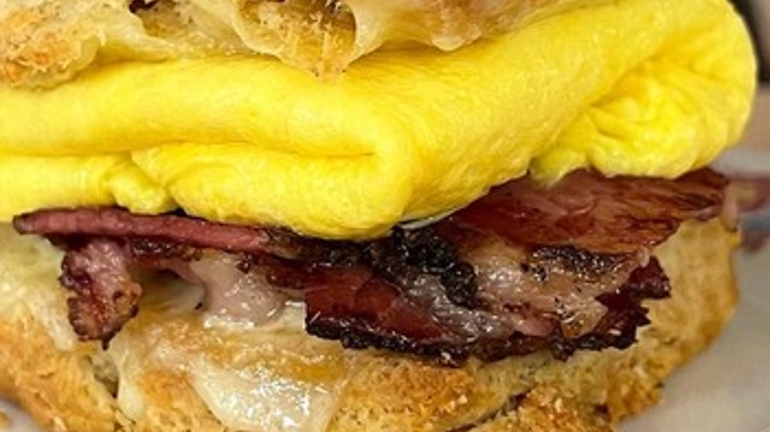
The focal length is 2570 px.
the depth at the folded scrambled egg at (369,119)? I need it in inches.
Depth: 11.3 in.

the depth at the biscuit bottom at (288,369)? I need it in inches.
Depth: 11.8 in.

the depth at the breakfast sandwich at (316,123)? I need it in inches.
Depth: 11.5 in.

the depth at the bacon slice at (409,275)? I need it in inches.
Depth: 11.8 in.

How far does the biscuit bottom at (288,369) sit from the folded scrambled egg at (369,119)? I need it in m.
Approximately 0.033 m.

